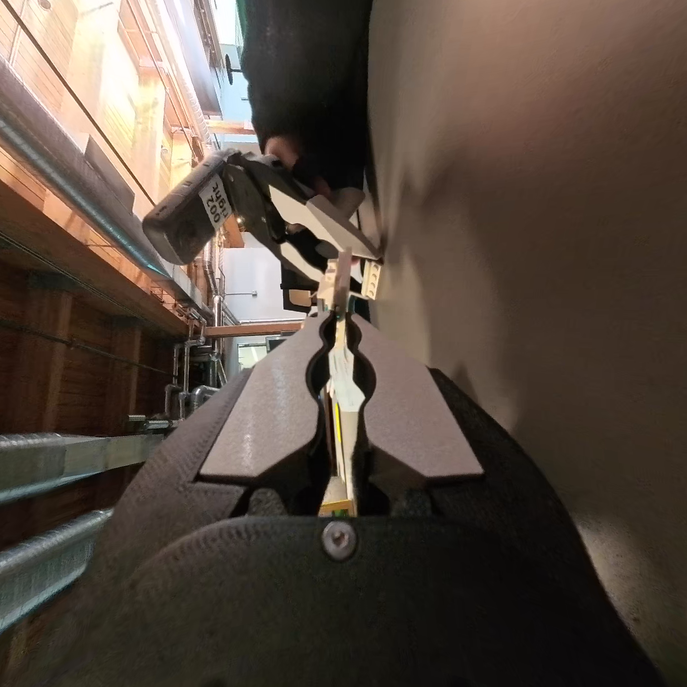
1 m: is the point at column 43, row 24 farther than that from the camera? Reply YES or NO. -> YES.
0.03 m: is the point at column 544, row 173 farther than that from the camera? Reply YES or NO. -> YES.
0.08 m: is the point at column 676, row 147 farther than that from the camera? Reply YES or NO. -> NO.
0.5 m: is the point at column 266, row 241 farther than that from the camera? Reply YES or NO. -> NO.
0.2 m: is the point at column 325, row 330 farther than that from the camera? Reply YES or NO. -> NO.
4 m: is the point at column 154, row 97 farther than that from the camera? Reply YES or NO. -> YES.
